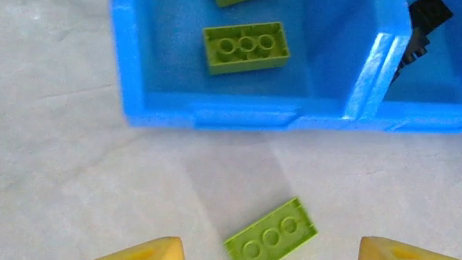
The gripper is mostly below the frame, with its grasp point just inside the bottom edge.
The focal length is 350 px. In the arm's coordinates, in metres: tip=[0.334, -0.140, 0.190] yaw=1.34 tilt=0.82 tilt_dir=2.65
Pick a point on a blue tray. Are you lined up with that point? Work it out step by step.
Blue tray: pixel (256, 109)
Spot straight below the gripper: (205, 249)
Offset right in the image ≈ 0.023 m
Offset up in the image ≈ 0.087 m
Image right, in the arm's axes = (cos(yaw), sin(yaw)) = (cos(1.34), sin(1.34)) = (0.229, 0.973)
Image up, in the arm's axes = (-sin(yaw), cos(yaw)) = (-0.973, 0.229)
Move = offset right × image right + offset up × image up = 0.023 × (0.229, 0.973) + 0.087 × (-0.973, 0.229) = (-0.079, 0.042) m
New position = tip + move = (0.334, -0.140) + (-0.079, 0.042) = (0.255, -0.098) m
Length of the move = √((-0.079)² + 0.042²) = 0.089 m
Lined up (within 0.02 m)? 0.089 ≥ 0.02, so no
